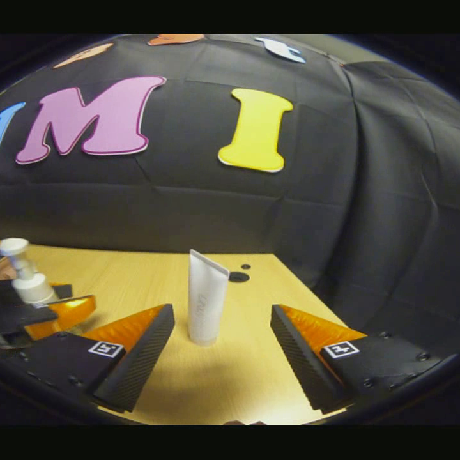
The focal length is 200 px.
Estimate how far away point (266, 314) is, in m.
0.31
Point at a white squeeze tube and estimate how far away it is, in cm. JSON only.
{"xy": [207, 273], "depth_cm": 19.2}
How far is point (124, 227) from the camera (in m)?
0.45
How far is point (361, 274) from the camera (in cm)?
51.5
